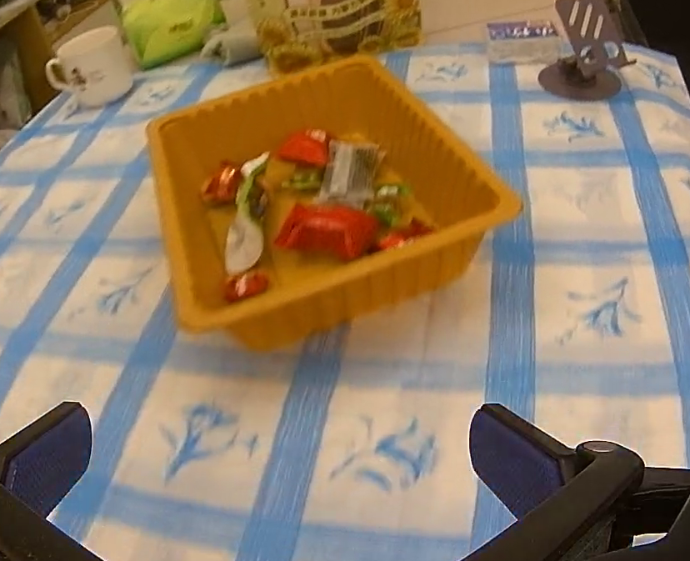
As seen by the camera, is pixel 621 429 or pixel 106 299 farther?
pixel 106 299

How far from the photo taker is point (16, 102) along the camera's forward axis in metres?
1.298

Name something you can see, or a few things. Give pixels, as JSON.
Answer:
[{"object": "orange plastic tray", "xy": [458, 258]}]

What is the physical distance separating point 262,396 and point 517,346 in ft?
0.523

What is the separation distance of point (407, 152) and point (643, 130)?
0.751ft

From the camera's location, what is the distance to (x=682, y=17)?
34.60 inches

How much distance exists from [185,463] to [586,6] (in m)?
0.532

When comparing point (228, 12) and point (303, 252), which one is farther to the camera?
point (228, 12)

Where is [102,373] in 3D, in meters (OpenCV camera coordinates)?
(-0.168, 0.066, 0.408)

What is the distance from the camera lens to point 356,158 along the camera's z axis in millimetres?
507

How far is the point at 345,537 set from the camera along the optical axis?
0.303m

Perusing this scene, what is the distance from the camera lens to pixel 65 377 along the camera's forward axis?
40.9cm

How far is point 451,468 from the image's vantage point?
32.3 cm

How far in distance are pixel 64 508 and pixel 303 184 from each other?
310 millimetres

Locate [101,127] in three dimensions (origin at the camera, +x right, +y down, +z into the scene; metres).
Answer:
(-0.289, -0.183, 0.688)

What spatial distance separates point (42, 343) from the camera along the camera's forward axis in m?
0.438

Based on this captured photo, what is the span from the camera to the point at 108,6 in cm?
144.5

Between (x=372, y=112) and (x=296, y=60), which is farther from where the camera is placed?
(x=296, y=60)
